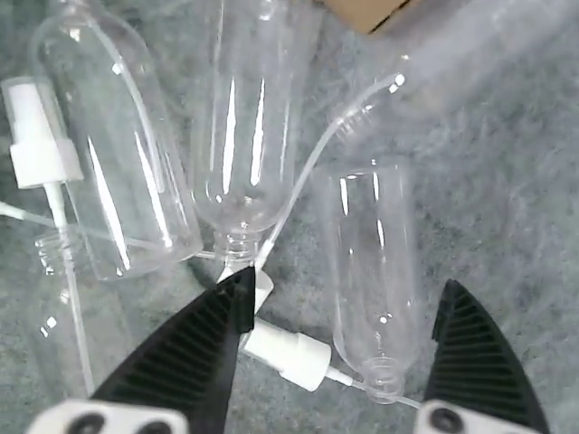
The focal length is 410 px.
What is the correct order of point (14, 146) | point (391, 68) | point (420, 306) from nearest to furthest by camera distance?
point (14, 146)
point (391, 68)
point (420, 306)

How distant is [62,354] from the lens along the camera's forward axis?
189 millimetres

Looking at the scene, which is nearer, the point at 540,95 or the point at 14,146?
the point at 14,146

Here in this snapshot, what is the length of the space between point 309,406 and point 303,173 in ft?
0.392

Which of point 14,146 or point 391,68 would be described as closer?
point 14,146

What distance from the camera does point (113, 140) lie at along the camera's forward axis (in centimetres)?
17.6

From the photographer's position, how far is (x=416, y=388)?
21.5cm

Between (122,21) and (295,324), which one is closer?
(122,21)

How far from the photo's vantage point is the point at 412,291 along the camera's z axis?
20.5cm

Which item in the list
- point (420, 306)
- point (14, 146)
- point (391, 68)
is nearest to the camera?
point (14, 146)

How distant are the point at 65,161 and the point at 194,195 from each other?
0.053 metres

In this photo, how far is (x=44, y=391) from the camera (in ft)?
0.631

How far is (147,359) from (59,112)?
0.422ft

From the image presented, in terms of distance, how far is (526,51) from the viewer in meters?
0.189

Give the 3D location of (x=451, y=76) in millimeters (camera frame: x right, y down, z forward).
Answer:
(70, -65, 187)

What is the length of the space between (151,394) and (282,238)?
0.381ft

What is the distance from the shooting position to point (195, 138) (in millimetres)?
180

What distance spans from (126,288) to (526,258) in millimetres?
195

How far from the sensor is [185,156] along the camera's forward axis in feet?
0.592

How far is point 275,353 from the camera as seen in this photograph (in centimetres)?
18.7

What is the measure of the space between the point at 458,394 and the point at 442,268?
128 mm

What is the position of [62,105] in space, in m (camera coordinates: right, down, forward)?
(-0.099, -0.047, 0.172)

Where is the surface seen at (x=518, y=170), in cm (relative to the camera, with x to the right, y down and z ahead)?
(10.7, -2.3, 19.9)
